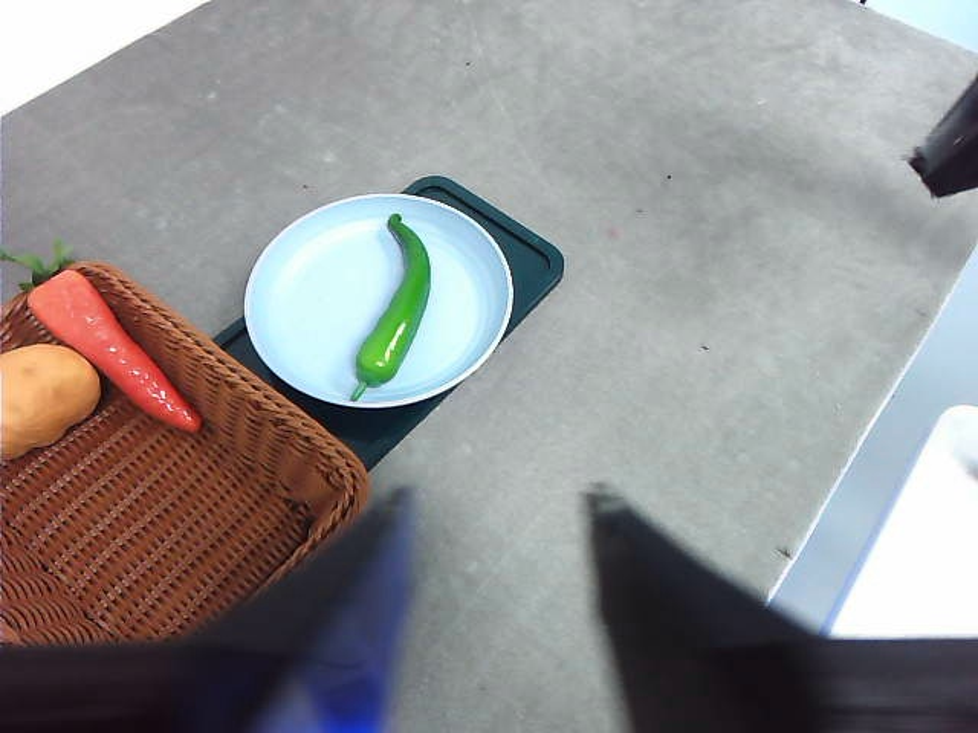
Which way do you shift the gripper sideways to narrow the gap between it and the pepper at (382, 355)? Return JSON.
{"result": "left"}

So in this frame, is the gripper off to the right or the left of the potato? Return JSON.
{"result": "right"}

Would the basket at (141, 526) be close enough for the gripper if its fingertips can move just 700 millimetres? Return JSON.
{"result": true}

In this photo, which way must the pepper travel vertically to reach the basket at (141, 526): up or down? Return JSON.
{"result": "down"}

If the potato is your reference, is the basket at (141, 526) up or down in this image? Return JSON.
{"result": "down"}

